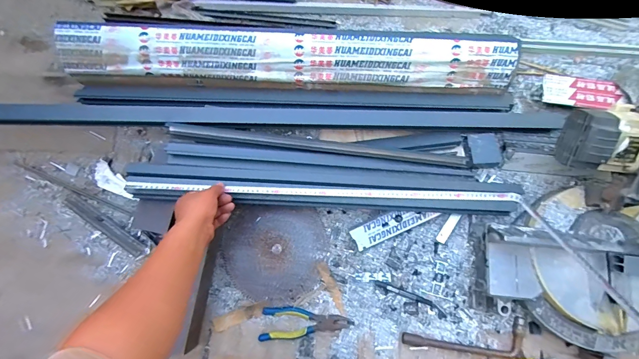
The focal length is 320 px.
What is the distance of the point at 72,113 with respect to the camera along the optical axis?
2.453ft

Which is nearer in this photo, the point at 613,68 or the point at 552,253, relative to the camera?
the point at 552,253

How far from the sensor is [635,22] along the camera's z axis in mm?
839

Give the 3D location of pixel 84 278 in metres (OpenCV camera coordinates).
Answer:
(-0.538, 0.226, 0.735)

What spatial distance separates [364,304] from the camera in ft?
2.344

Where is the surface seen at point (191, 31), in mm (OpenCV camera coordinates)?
(-291, -336, 730)

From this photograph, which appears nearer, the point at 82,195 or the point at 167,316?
the point at 167,316

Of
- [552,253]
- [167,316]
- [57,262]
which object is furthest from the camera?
[57,262]

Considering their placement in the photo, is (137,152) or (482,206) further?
(137,152)

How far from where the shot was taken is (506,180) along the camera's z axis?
75.6 centimetres

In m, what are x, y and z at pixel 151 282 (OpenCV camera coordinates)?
(-0.221, 0.136, 0.422)

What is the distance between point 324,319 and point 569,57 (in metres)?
0.891

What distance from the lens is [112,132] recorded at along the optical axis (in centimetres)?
78.3

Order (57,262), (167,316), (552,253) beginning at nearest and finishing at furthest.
(167,316), (552,253), (57,262)

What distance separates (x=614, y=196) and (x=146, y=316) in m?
0.809

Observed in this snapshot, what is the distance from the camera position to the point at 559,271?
0.641 m

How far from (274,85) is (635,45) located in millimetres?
935

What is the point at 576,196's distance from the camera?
682 mm

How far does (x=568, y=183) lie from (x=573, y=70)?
30.0cm

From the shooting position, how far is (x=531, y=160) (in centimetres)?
73.3

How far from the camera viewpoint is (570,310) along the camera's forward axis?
0.636 m

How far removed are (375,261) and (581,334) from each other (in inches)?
16.55

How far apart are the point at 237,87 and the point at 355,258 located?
1.651 ft
